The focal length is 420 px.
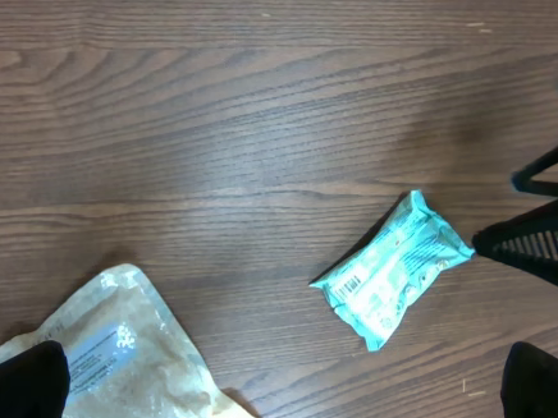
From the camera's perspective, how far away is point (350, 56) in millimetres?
382

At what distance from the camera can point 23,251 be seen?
32.8 centimetres

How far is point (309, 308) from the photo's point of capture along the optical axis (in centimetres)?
37.6

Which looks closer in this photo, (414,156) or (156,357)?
(156,357)

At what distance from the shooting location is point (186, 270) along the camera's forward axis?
0.354 meters

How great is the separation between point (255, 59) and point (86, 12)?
141 millimetres

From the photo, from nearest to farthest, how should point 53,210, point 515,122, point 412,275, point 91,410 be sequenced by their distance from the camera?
1. point 91,410
2. point 53,210
3. point 412,275
4. point 515,122

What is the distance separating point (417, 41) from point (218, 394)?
0.371m

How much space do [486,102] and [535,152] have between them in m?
0.075

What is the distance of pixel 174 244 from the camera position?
35.2cm

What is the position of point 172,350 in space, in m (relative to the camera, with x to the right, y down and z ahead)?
(-0.087, 0.116, 0.337)

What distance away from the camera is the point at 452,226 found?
0.404m

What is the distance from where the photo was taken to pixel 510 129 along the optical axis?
41.7 cm

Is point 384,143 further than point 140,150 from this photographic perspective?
Yes

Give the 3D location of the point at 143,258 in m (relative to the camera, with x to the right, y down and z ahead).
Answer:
(-0.113, 0.042, 0.347)

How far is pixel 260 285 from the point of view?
367mm

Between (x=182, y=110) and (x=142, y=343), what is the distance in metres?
0.193

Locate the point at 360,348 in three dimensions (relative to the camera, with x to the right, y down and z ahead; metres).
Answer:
(0.076, 0.131, 0.387)

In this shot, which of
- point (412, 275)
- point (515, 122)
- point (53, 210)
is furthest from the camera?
point (515, 122)

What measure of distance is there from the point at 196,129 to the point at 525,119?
32.7 centimetres

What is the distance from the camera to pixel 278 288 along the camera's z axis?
370mm

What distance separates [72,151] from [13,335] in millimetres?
155

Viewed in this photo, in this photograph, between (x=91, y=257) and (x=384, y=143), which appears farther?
(x=384, y=143)
